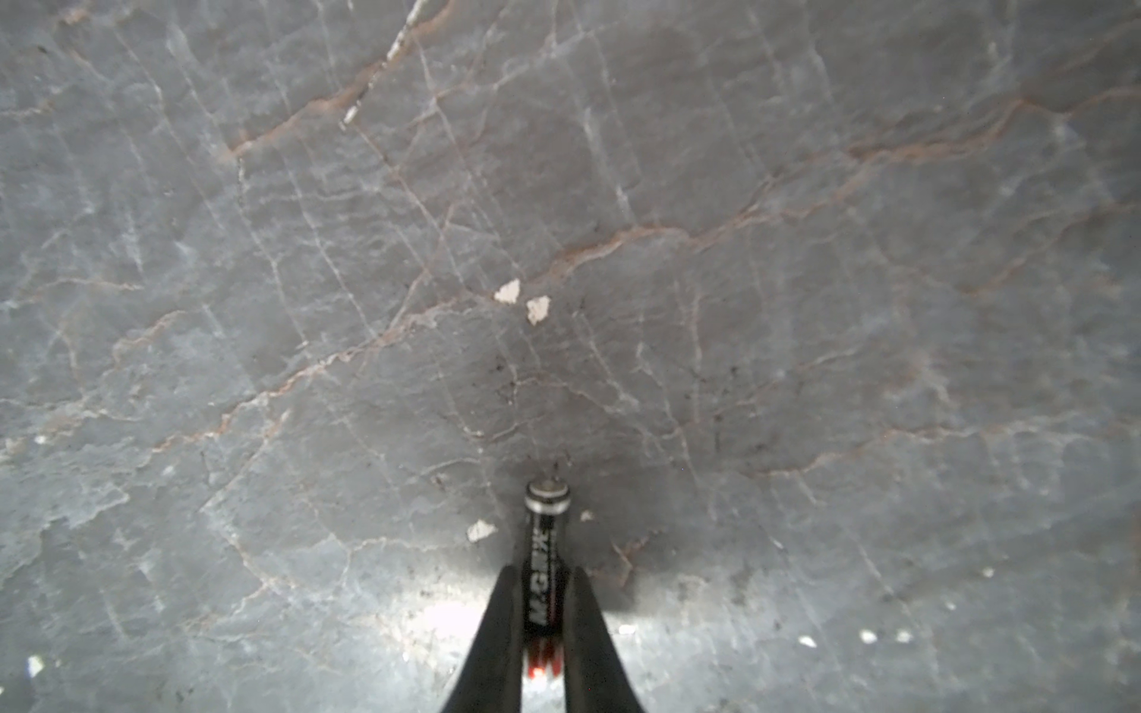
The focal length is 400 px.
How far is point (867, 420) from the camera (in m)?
0.086
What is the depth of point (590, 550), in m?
0.095
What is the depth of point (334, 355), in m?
0.094
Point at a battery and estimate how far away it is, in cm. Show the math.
Location: (548, 494)
Edge pixels: (541, 671), (548, 476)
Size in the image = √((548 − 541)² + (671 − 476)²) = 195 px
Physical size ≈ 4.3 cm
Distance from the camera = focal length × physical size / size in the image = 400 × 4.3 / 195 = 8.8 cm
